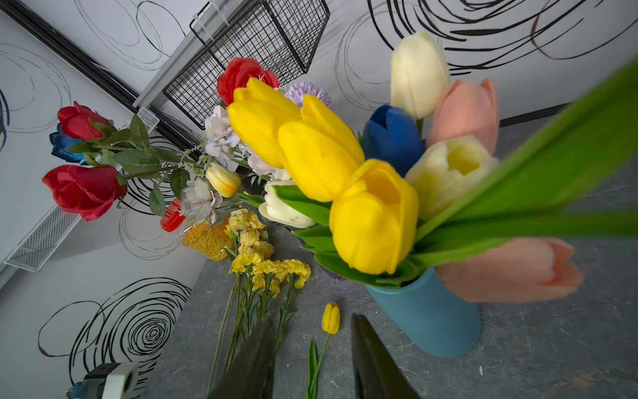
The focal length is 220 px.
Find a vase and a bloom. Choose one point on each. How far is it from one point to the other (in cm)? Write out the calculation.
Vase: at (439, 320), depth ≈ 20.4 cm
Bloom: at (375, 205), depth ≈ 7.1 cm
Gap across the image ≈ 14.1 cm
Depth gap = 20.4 - 7.1 = 13.3 cm
Distance = √(gap across the image² + depth gap²) = √(14.1² + 13.3²) = 19.4 cm
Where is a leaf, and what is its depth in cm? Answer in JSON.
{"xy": [315, 209], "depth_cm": 13.3}
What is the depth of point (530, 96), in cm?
40.4
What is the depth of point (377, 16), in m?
0.385
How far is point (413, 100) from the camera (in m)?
0.127
